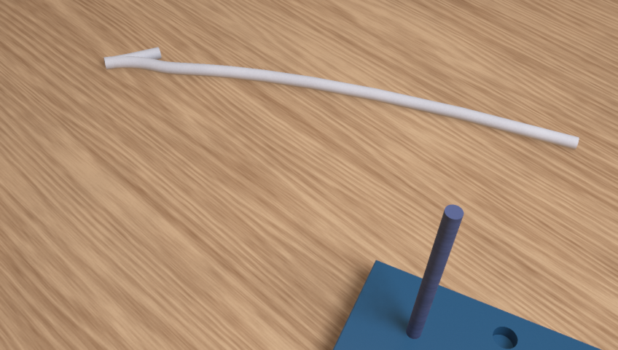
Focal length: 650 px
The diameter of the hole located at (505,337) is 0.009m.
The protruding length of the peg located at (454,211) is 0.069m.
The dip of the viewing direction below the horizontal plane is 47°.
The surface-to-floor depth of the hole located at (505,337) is 0.006m.
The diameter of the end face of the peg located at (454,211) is 0.006m.
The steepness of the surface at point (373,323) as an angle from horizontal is 0°.
